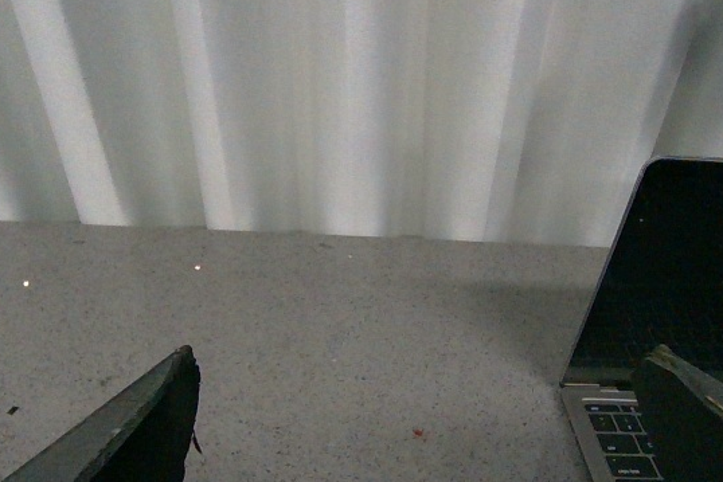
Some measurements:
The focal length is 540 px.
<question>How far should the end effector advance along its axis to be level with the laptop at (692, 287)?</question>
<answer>22.8 cm</answer>
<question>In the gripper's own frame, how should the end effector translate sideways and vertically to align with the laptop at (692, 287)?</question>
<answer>21.4 cm to the right, then 13.4 cm down</answer>
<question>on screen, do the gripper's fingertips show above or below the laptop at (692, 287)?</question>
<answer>below</answer>
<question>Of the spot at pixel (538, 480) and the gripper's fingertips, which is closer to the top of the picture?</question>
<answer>the gripper's fingertips</answer>
